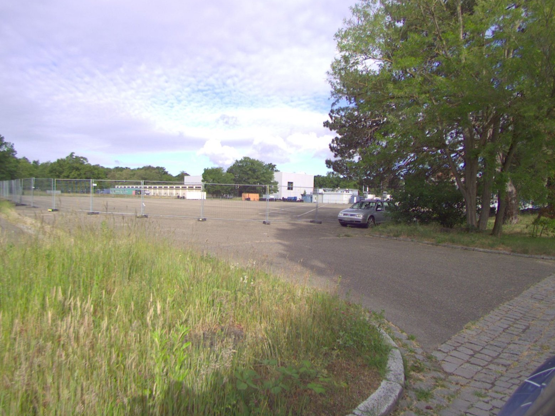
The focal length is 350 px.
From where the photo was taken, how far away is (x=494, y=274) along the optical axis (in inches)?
305

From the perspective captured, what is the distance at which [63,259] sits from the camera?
3.86 metres

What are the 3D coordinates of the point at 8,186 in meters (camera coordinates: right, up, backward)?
(-25.62, 1.96, -31.91)

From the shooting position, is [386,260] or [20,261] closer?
[20,261]

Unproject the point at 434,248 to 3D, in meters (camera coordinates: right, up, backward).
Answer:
(4.93, -1.24, -11.54)

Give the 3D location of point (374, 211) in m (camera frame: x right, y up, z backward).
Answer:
(4.95, -0.18, -18.58)

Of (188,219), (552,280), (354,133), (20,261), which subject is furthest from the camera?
(354,133)

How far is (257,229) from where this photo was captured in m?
15.2

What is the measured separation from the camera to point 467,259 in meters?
9.56

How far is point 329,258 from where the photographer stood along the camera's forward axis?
8.69 metres

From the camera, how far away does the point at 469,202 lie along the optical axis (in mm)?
14808

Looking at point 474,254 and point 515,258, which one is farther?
point 474,254

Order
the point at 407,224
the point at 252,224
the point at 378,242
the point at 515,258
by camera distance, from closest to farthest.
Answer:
1. the point at 515,258
2. the point at 378,242
3. the point at 407,224
4. the point at 252,224

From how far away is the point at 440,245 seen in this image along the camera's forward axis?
12.7 metres

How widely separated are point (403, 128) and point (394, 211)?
4152 millimetres

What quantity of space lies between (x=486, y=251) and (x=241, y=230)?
8596 millimetres

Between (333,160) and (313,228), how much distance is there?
801cm

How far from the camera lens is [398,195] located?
54.1ft

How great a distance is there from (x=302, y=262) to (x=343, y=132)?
53.4ft

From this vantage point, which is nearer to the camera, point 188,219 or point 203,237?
point 203,237

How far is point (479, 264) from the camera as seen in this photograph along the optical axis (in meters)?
8.91

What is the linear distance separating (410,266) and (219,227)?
885 cm

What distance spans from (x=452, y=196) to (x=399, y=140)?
325 centimetres
